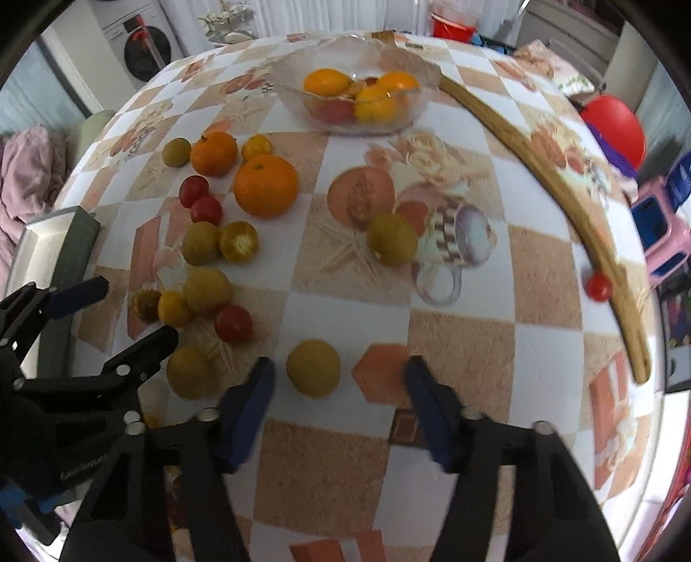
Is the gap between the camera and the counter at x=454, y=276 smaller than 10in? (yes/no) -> yes
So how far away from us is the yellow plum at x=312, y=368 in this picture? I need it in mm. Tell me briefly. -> Relative to the camera, the yellow plum at x=312, y=368 sits at a depth of 108mm.
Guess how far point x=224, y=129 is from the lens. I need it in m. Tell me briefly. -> Along the camera's viewing axis, point x=224, y=129 is 0.192m out.
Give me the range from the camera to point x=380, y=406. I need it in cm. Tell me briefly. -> From the viewpoint of this photo, point x=380, y=406 is 11.8cm away.
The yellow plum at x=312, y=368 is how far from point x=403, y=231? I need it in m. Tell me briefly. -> Point x=403, y=231 and the yellow plum at x=312, y=368 sit about 0.074m from each other.
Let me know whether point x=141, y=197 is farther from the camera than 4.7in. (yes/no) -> yes
